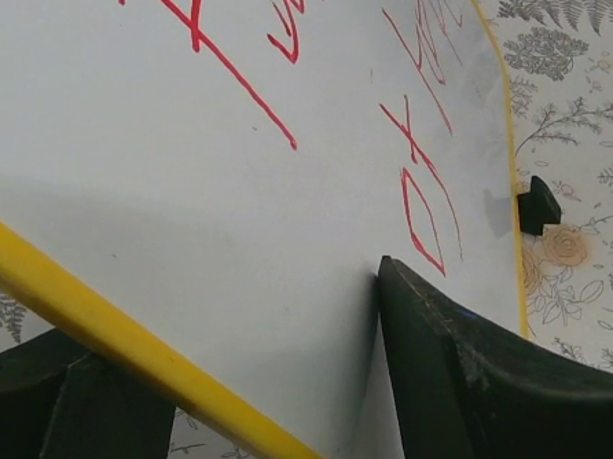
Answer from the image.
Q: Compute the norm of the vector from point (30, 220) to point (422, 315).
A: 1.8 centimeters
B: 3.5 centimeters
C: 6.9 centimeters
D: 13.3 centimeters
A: C: 6.9 centimeters
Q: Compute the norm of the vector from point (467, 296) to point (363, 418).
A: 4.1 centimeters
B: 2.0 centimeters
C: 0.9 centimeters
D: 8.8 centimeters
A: D: 8.8 centimeters
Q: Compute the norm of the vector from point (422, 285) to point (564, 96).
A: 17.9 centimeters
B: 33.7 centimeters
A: B: 33.7 centimeters
